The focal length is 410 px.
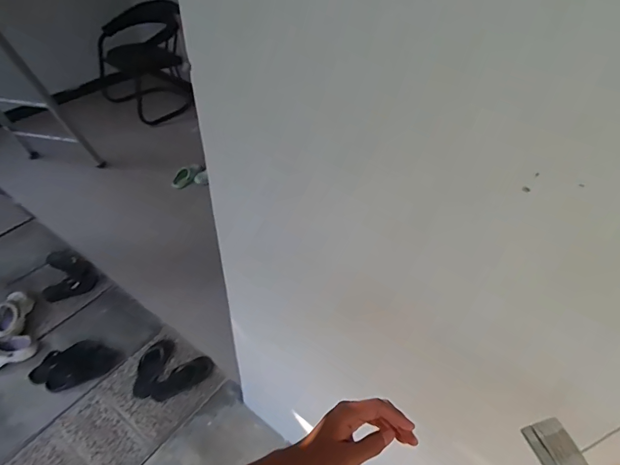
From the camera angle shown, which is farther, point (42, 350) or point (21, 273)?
point (21, 273)

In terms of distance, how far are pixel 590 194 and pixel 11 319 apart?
2.144 meters

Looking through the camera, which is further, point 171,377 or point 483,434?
point 171,377

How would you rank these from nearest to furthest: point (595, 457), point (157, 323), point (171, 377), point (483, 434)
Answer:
point (595, 457)
point (483, 434)
point (171, 377)
point (157, 323)

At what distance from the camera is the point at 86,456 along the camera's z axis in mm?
1533

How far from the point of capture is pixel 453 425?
4.795 ft

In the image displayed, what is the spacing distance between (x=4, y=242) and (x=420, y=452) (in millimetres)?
2231

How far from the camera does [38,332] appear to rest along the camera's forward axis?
1.864 metres

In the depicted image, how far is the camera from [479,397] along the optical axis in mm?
1436

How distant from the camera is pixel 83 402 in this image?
168.1cm

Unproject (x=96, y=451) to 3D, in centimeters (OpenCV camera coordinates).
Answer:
(-82.0, 83.9, 155.7)

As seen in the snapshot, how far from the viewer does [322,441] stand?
1.531 feet

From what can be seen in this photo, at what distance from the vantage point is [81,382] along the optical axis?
1746 mm

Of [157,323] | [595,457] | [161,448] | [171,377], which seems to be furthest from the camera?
[157,323]

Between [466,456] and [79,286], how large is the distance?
1.865m

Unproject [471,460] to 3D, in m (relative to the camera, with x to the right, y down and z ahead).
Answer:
(0.575, 0.812, 1.444)

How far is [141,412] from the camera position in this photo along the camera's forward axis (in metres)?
1.670

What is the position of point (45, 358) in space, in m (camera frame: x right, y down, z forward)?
(-1.133, 0.541, 1.741)

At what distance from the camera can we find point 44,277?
2125 millimetres

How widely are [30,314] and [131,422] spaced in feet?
2.433

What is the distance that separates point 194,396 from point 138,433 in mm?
246

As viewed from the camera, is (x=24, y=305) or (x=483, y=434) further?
(x=24, y=305)

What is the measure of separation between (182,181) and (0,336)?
1.344 metres
